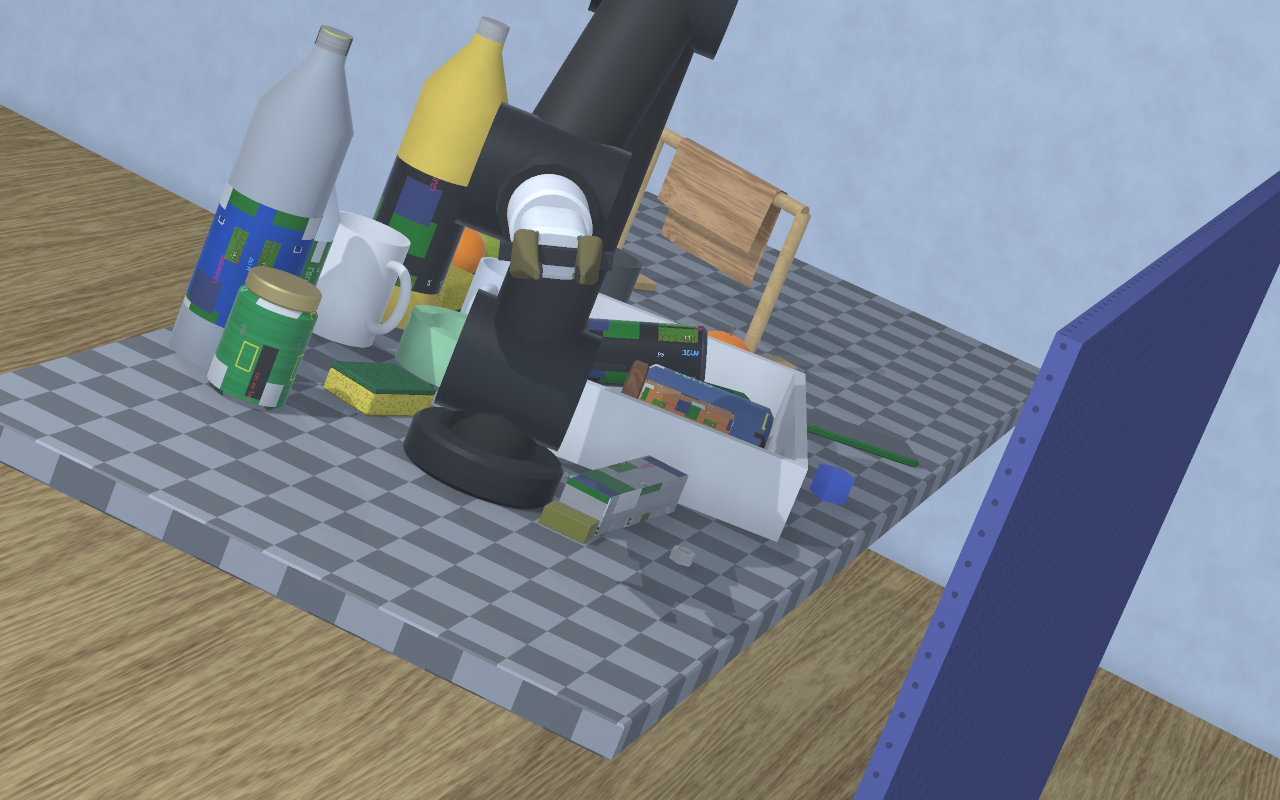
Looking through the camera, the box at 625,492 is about 9.8 feet away.
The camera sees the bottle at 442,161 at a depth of 10.9 feet.
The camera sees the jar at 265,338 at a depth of 9.5 feet.
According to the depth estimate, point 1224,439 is 18.8 feet from the camera.
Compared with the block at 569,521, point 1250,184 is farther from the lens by 9.0 feet.
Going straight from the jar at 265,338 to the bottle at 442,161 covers 1.5 feet.
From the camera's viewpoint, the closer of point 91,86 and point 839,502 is point 839,502.
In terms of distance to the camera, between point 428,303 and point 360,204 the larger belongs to point 360,204.
